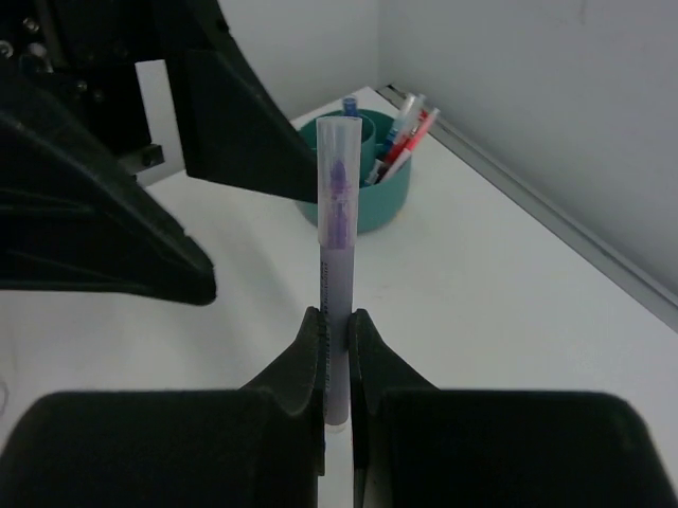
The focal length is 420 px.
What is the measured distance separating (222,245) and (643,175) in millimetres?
509

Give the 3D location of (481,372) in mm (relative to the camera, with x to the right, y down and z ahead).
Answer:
(140, 118, 424)

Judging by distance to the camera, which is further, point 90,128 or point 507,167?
point 507,167

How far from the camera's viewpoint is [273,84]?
0.724 metres

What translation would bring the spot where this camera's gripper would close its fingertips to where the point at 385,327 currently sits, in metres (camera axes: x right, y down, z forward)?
(0.047, 0.055, 0.312)

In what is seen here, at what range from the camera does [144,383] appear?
0.443 metres

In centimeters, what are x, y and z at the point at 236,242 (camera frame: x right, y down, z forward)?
(-14.1, -1.8, 54.6)

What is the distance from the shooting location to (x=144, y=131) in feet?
0.599

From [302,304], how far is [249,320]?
0.207 feet

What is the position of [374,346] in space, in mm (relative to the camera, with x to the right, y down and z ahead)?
(8, 23, 105)

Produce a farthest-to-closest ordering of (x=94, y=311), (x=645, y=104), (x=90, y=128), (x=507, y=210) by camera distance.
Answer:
1. (x=507, y=210)
2. (x=94, y=311)
3. (x=645, y=104)
4. (x=90, y=128)

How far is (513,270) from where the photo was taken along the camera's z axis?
491 millimetres

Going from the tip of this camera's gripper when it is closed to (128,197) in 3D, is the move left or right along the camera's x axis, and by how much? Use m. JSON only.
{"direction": "left", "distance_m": 0.051}

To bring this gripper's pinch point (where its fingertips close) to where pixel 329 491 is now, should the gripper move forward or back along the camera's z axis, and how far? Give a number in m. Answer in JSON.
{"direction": "forward", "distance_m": 0.224}

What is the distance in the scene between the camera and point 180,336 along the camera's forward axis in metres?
0.473

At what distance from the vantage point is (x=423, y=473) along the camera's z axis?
0.031m

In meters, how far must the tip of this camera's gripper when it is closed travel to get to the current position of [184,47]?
0.124

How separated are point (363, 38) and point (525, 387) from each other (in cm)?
64.7

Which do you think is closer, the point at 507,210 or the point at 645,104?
the point at 645,104

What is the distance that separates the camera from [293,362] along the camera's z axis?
95 mm

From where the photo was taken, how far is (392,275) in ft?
1.636

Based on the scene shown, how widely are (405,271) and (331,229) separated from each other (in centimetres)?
38.3

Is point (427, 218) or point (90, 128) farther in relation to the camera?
point (427, 218)

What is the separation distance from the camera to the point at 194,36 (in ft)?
0.525

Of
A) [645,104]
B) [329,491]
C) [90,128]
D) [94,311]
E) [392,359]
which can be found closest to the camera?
[392,359]

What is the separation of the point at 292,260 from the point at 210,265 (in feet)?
1.361

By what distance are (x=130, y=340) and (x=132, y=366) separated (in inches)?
1.35
